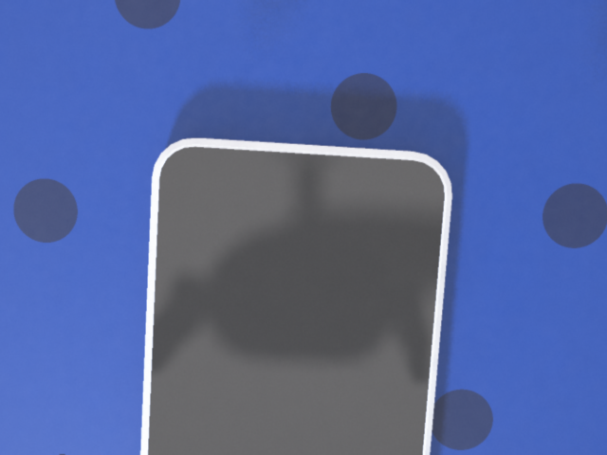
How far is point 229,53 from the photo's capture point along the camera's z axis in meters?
0.189

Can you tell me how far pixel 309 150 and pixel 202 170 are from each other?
2.6 cm

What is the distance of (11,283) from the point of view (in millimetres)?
196

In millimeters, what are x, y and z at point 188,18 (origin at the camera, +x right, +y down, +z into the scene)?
(-28, -51, 188)

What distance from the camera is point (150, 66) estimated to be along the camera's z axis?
190 millimetres

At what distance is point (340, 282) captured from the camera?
18.7cm

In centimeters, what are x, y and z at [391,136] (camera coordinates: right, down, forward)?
(2.2, -2.3, 19.1)

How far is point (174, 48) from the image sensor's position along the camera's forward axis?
0.189m

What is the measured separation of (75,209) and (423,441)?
0.344 feet

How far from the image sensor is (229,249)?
18.6 cm

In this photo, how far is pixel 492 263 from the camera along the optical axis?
195 mm

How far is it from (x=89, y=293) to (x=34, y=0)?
7.4 centimetres

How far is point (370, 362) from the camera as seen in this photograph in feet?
0.621

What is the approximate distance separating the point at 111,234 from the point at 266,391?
5.6 cm

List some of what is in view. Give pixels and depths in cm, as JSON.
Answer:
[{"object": "phone", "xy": [293, 300], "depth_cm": 18.8}]
